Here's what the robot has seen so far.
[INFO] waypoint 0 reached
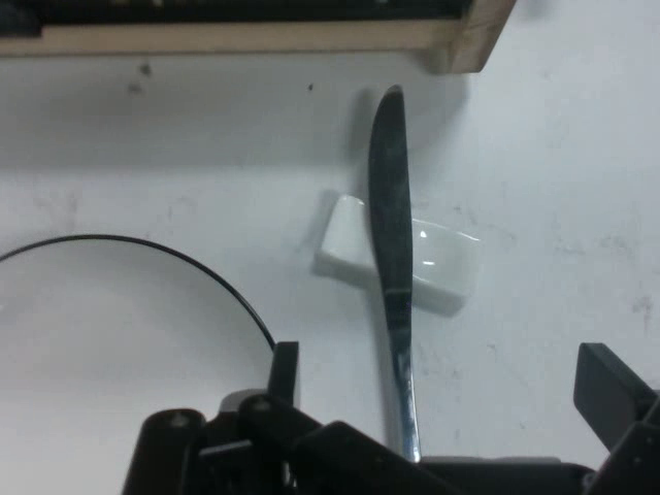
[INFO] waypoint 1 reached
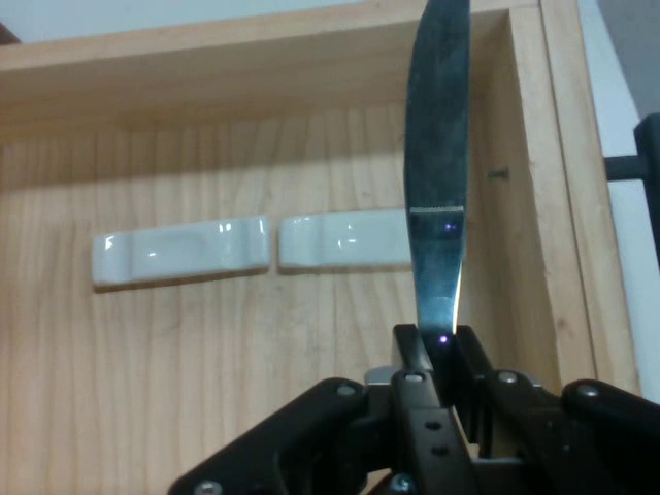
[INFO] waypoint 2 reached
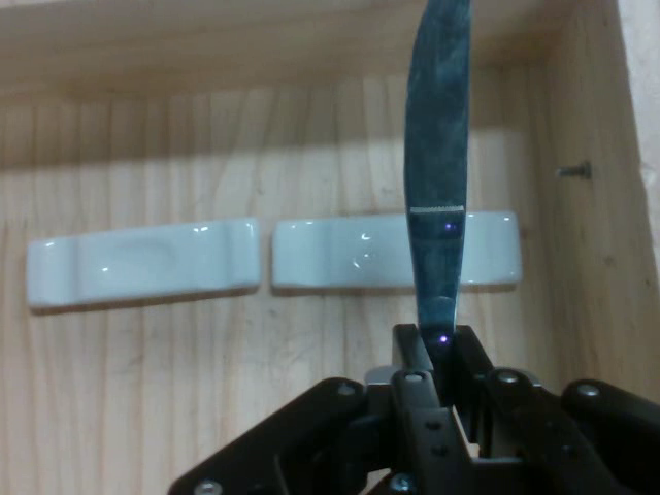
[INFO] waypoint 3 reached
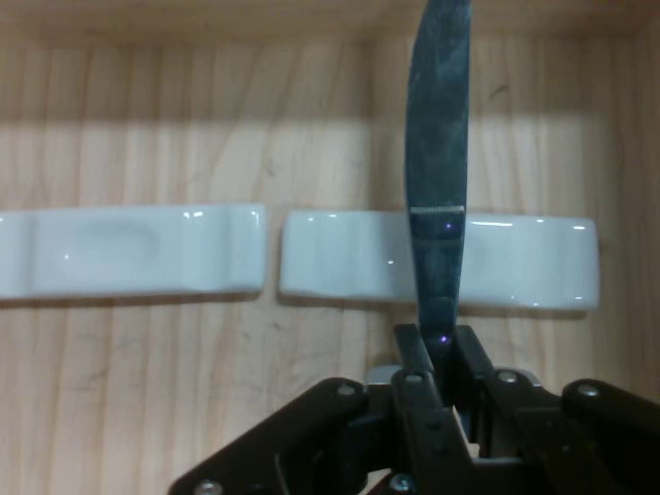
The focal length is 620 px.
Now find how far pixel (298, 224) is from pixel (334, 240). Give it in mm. about 15 millimeters
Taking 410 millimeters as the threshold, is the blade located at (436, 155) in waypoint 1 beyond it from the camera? no
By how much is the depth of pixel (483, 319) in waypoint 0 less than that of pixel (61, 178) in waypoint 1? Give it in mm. 139 millimeters
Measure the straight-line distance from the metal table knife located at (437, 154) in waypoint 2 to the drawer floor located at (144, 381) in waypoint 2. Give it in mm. about 193 millimeters
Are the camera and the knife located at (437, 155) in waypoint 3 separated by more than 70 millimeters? yes
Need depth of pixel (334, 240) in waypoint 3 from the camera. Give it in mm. about 232 millimeters
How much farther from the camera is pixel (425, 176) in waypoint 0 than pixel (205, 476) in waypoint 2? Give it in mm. 200 millimeters
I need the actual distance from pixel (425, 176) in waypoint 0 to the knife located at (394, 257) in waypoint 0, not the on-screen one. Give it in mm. about 50 millimeters
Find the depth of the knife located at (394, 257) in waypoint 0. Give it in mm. about 275 millimeters
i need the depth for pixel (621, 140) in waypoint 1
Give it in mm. about 382 millimeters
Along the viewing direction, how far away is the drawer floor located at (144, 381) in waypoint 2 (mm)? about 298 millimeters
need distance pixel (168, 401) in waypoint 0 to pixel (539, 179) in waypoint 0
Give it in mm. about 200 millimeters
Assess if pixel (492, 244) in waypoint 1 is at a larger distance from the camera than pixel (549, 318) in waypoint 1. yes
